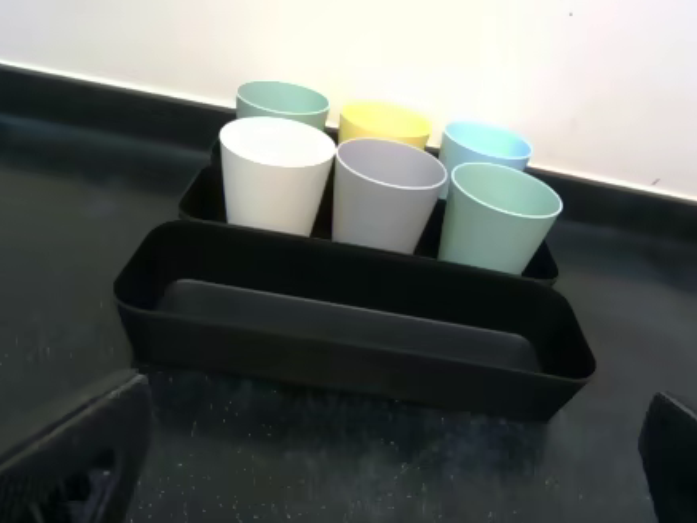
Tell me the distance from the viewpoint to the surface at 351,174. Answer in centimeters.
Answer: approximately 33.7 cm
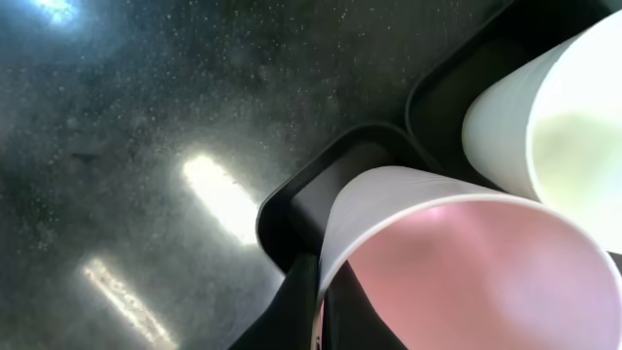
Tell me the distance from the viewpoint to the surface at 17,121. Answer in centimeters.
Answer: approximately 20.0 cm
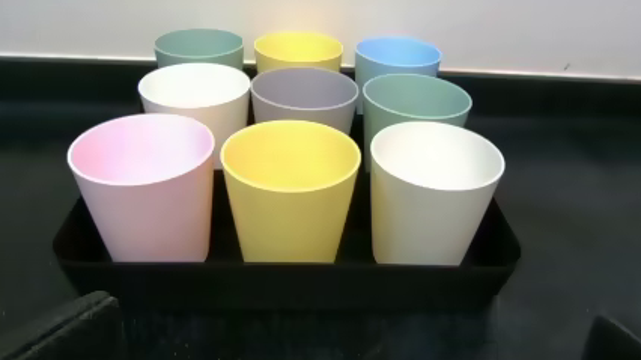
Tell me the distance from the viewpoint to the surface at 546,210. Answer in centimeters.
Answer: approximately 38.4 cm
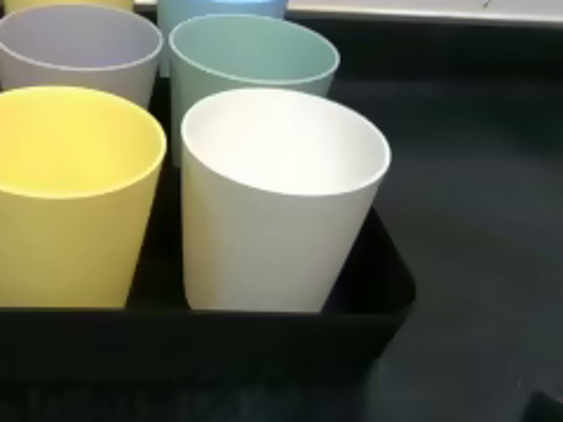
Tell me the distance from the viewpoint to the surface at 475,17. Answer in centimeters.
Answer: approximately 53.3 cm
